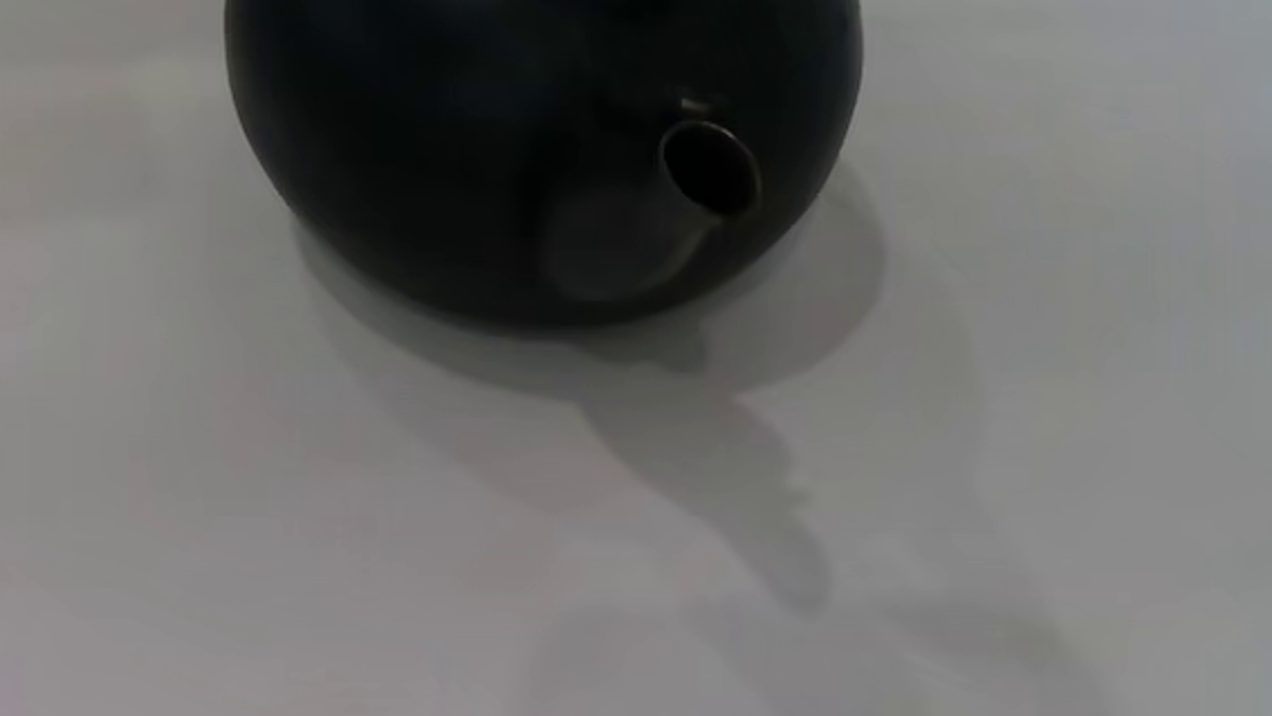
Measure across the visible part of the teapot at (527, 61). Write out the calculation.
Actual size ≈ 12.6 cm
Edges: (227, 61), (860, 61)
Size in the image = 860 - 227 = 633 px
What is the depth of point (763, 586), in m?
0.250
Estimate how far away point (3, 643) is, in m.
0.224
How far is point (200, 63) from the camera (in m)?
0.346
